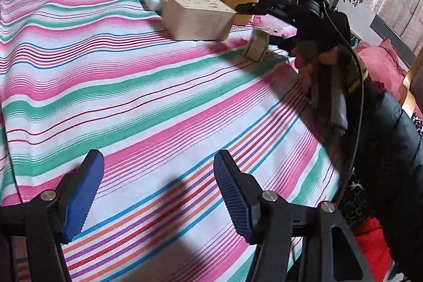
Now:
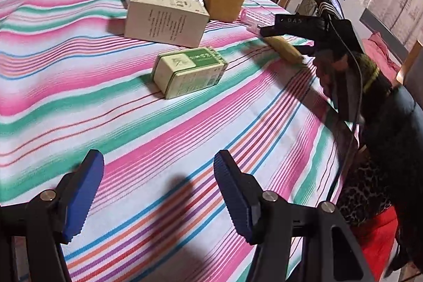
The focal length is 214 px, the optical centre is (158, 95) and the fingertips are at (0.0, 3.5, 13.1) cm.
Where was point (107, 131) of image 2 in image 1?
[132, 117]
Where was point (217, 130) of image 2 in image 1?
[229, 122]
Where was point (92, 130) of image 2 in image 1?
[119, 115]
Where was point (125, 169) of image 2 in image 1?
[148, 150]
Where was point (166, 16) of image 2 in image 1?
[185, 17]
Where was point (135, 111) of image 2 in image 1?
[158, 100]
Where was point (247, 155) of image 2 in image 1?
[247, 155]
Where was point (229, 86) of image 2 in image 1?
[242, 83]
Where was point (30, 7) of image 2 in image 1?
[55, 5]
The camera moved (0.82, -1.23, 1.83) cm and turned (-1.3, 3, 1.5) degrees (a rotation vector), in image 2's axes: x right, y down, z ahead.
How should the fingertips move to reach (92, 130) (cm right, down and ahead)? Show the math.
Match in image 1: (119, 115)
Lens distortion: small
Corrected for the turn = (119, 115) rotated by (1.3, -3, -1.5) degrees = (108, 111)
Parallax in y = 111 − 130 = -19 px
Pixels from centre = 111 − 95 = 16 px
Depth = (focal length × move down − pixels from centre × move ahead) / parallax = (214 × (-1.23) − 16 × 1.83) / (-19) = (-263.22 − 29.28) / (-19) = -292.5 / (-19) = 15.4 cm
Right of the camera ≈ -4.9 cm
Down from the camera ≈ 2.6 cm
Offset = (right, down, depth) − fingertips = (-4.9, 2.6, 15.4) − (0.0, 3.5, 13.1) = (-4.9, -0.9, 2.3) cm
Would closing now pinch that exact spot? no
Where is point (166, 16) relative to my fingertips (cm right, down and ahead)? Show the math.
Match in image 1: (185, 17)
Lens distortion: small
Corrected for the turn = (185, 17) rotated by (1.3, -3, -1.5) degrees = (172, 11)
Parallax in x = 172 − 166 = 6 px, too small to triangulate
Estimated depth ≈ 24.0 cm
Right of the camera ≈ 1.0 cm
Down from the camera ≈ -9.2 cm
Offset = (right, down, depth) − fingertips = (1.0, -9.2, 24.0) − (0.0, 3.5, 13.1) = (1.0, -12.7, 10.9) cm
Would closing now pinch that exact spot? no
